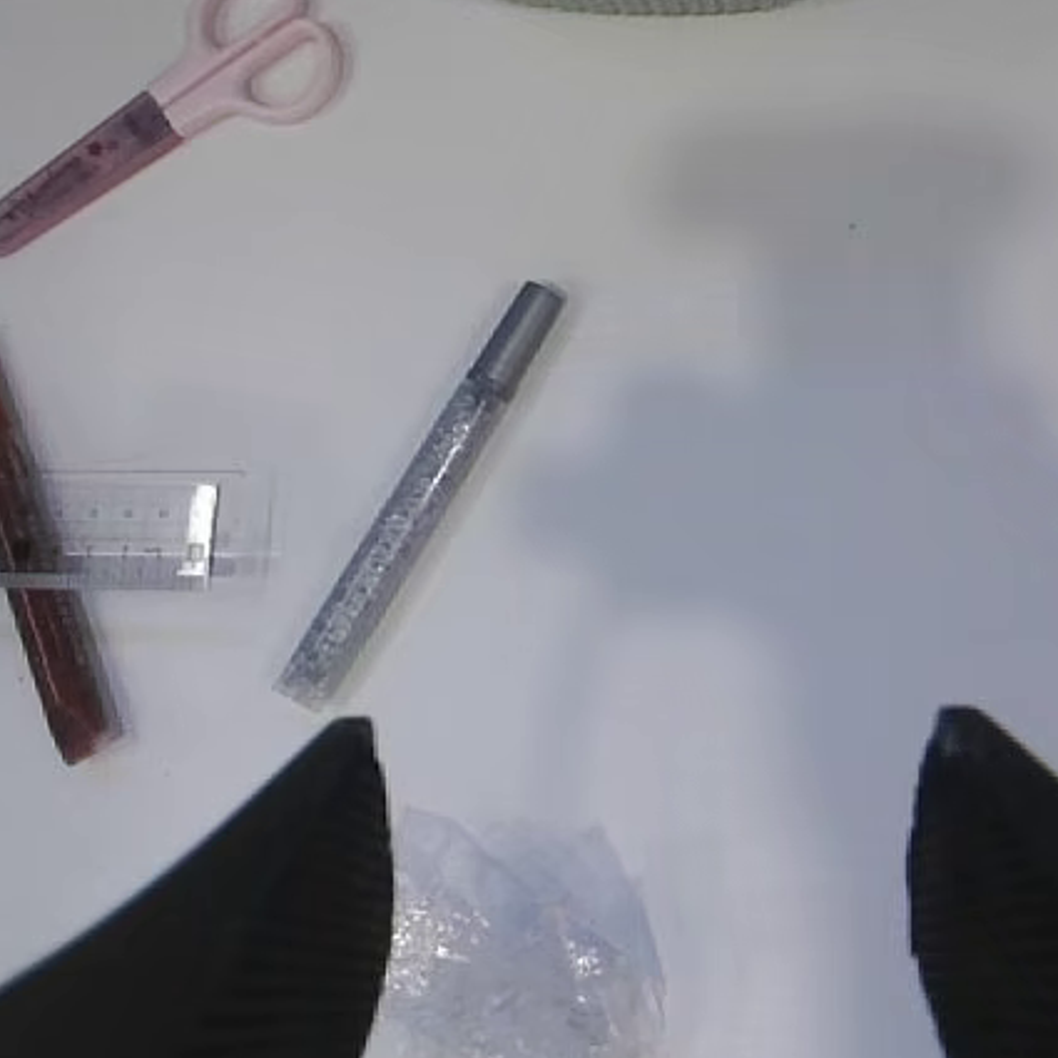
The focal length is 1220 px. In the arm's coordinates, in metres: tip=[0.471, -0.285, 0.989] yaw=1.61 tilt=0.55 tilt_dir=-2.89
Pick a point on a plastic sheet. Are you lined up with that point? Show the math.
Plastic sheet: at (514, 962)
Going straight down, the gripper lands at: (727, 673)
Error right in the picture ≈ -0.056 m
Error up in the picture ≈ -0.072 m
Picture right, in the arm's axes = (cos(yaw), sin(yaw)) = (cos(1.61), sin(1.61)) = (-0.039, 0.999)
Picture up, in the arm's axes = (-sin(yaw), cos(yaw)) = (-0.999, -0.039)
Move = error right × picture right + error up × picture up = -0.056 × (-0.039, 0.999) + (-0.072) × (-0.999, -0.039) = (0.074, -0.053) m
Target = tip + move = (0.471, -0.285) + (0.074, -0.053) = (0.545, -0.338) m
Distance to move = √(0.074² + (-0.053)²) = 0.091 m
Lined up (within 0.02 m)? 0.091 ≥ 0.02, so no
